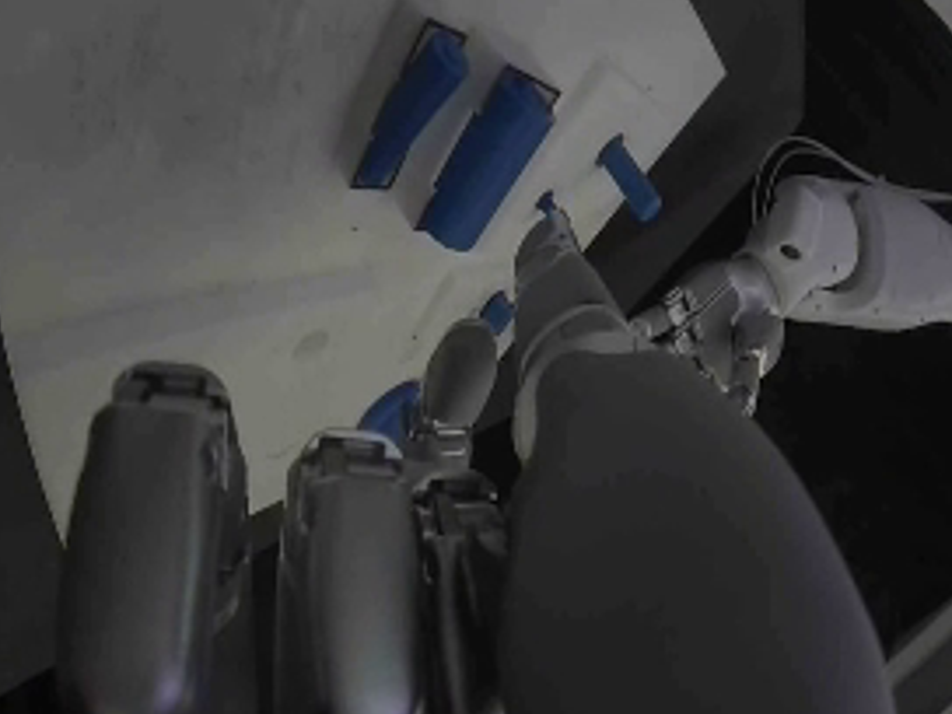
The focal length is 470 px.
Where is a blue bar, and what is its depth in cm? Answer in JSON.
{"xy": [439, 64], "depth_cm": 12.8}
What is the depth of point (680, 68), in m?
0.265
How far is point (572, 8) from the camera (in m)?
0.172
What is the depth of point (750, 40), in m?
0.291
